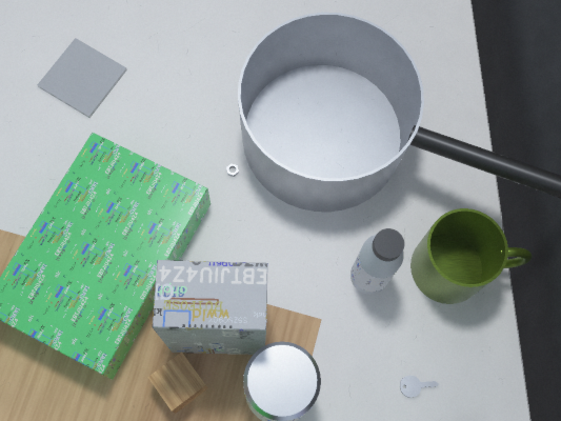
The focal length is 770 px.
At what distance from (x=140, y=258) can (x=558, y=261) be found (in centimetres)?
46.4

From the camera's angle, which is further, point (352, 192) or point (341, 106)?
point (341, 106)

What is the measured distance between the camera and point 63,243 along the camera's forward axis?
0.826 meters

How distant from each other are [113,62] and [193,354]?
0.371 m

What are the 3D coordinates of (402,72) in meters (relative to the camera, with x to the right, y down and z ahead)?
(0.138, -0.157, 0.874)

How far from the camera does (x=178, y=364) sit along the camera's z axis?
806 millimetres

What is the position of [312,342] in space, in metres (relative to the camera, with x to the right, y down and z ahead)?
(0.035, 0.146, 0.859)

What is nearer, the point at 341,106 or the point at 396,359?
the point at 396,359

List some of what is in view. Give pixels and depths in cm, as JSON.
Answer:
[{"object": "box", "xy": [211, 306], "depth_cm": 69.4}, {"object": "bottle", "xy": [378, 261], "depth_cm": 76.9}, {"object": "tile", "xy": [82, 77], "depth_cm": 94.4}, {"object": "can", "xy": [281, 383], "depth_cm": 73.7}]

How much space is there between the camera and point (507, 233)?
103.9 cm

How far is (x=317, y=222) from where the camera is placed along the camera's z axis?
0.903 meters

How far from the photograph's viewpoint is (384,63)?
0.900 meters

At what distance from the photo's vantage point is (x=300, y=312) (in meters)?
0.870

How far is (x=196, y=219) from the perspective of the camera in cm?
86.7

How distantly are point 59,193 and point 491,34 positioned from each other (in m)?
0.626

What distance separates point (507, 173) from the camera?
2.589 feet

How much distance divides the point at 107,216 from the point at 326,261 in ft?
0.822

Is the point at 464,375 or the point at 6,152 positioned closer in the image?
the point at 464,375
